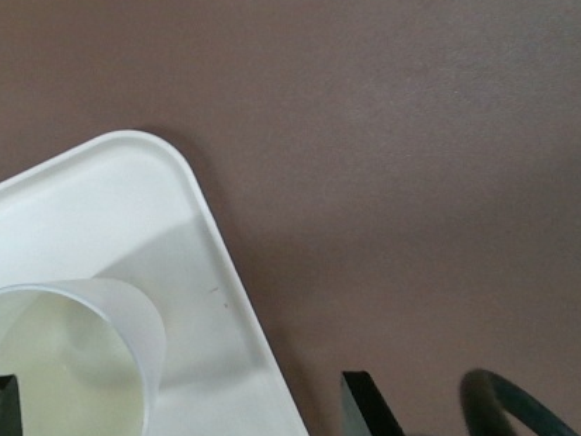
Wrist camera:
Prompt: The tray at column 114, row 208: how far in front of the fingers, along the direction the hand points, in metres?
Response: Roughly 0.099 metres.

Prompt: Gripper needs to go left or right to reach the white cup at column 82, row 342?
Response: Left.

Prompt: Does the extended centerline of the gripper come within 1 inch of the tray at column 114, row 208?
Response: No.

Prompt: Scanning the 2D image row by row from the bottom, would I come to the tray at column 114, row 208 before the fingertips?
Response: No.

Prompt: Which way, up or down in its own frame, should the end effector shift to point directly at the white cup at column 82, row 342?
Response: Down.

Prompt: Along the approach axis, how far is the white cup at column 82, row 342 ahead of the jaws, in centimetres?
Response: Roughly 9.2 centimetres.

